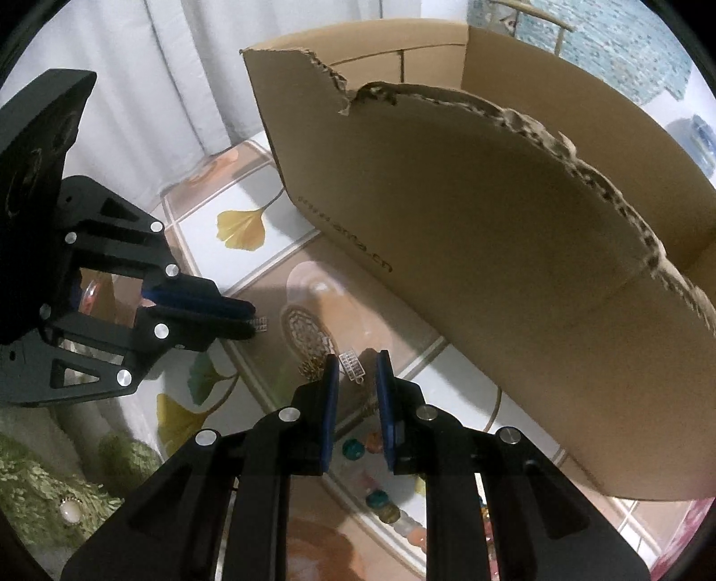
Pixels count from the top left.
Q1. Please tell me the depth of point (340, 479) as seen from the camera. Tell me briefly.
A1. I'd estimate 0.104 meters.

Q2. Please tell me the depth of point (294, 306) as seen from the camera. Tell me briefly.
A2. I'd estimate 0.146 meters.

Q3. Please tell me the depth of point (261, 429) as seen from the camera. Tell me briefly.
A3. I'd estimate 0.070 meters.

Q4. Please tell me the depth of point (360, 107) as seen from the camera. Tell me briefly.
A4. I'd estimate 0.062 meters.

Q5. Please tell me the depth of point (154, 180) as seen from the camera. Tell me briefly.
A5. I'd estimate 0.905 meters.

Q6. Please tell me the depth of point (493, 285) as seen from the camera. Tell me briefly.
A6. I'd estimate 0.075 meters.

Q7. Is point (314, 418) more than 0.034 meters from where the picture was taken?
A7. Yes.

